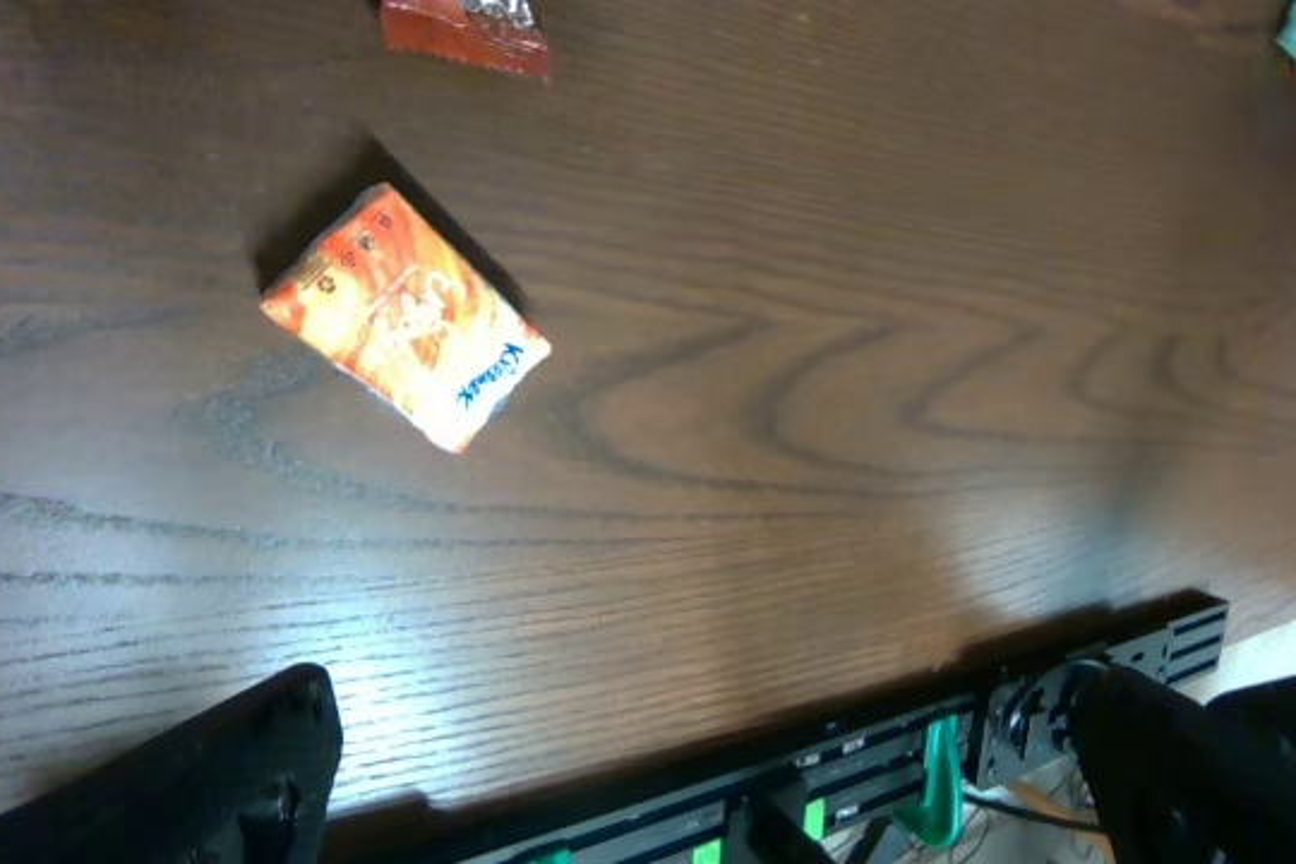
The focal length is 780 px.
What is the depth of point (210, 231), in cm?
23.4
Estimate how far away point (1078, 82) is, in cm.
42.7
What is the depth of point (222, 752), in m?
0.075
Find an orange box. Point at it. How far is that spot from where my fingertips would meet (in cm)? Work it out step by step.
Where the fingertips would meet: at (698, 709), depth: about 9.5 cm
Orange box: at (382, 298), depth: about 23.3 cm
Forward = object depth - fingertip depth = 23.3 - 9.5 = 13.8 cm
Right of the fingertips: about -9.6 cm
Down from the fingertips: about -7.4 cm
Distance = sqrt(forward^2 + right^2 + down^2) = sqrt(13.8^2 + (-9.6)^2 + (-7.4)^2) = 18.4 cm
